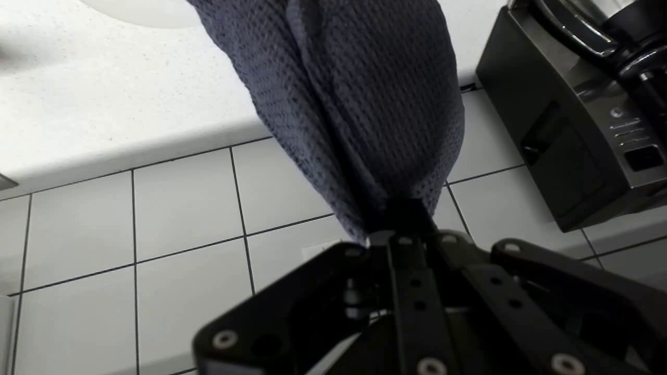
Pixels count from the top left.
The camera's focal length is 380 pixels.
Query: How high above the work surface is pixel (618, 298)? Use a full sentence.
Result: Relative to the work surface, the height of pixel (618, 298) is 46.5 cm.
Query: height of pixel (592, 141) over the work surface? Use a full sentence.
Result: Measured up from the work surface, pixel (592, 141) is at 27.7 cm.
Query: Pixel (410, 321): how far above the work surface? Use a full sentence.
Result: Measured up from the work surface, pixel (410, 321) is at 45.8 cm.
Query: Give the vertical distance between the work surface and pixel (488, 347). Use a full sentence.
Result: Relative to the work surface, the height of pixel (488, 347) is 46.7 cm.
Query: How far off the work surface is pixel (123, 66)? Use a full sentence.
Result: Relative to the work surface, the height of pixel (123, 66) is 0.0 cm.
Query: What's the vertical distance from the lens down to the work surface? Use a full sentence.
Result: The lens's height over the work surface is 46.3 cm.
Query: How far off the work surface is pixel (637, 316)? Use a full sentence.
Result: Relative to the work surface, the height of pixel (637, 316) is 47.0 cm.
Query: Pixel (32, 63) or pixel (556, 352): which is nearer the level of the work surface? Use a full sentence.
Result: Of pixel (32, 63) and pixel (556, 352), pixel (32, 63) is lower.
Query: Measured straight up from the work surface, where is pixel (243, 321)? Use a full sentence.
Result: Relative to the work surface, the height of pixel (243, 321) is 44.8 cm.
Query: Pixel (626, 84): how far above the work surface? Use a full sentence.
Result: Measured up from the work surface, pixel (626, 84) is at 22.5 cm.
